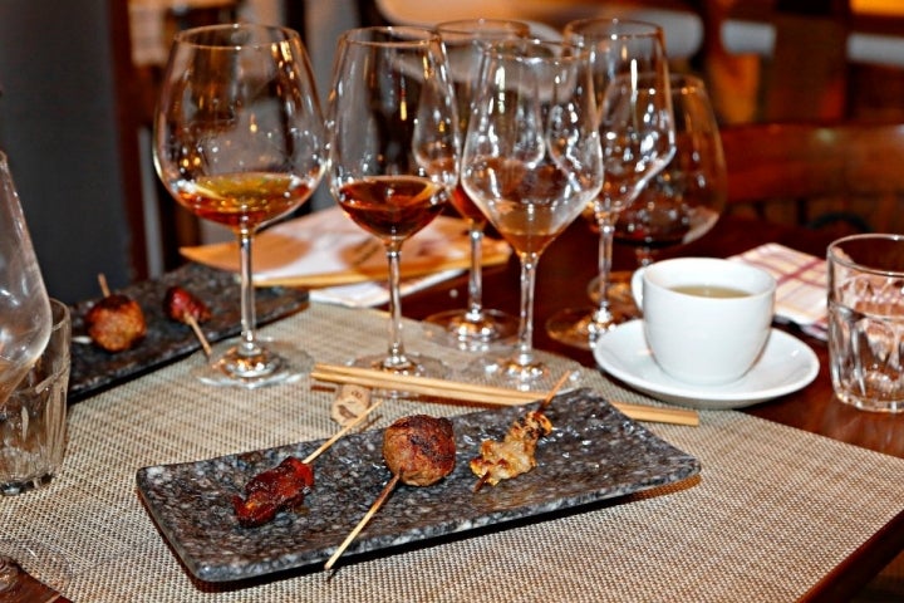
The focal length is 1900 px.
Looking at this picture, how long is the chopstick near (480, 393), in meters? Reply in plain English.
Taking its longest dimension, the chopstick near (480, 393) measures about 0.212 m.
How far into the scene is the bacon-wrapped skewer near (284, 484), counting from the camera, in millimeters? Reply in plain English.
In this image, the depth of the bacon-wrapped skewer near (284, 484) is roughly 895 mm.
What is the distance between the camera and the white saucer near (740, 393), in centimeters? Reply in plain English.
The depth of the white saucer near (740, 393) is 104.0 cm.
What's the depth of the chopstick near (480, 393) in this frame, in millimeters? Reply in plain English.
The chopstick near (480, 393) is at a depth of 1032 mm.
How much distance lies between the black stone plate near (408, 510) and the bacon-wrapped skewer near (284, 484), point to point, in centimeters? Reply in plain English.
Measured in 3D, the distance from the black stone plate near (408, 510) to the bacon-wrapped skewer near (284, 484) is 6.1 cm.
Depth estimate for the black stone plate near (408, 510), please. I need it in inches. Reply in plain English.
Seen from the camera, the black stone plate near (408, 510) lies at a depth of 35.8 in.
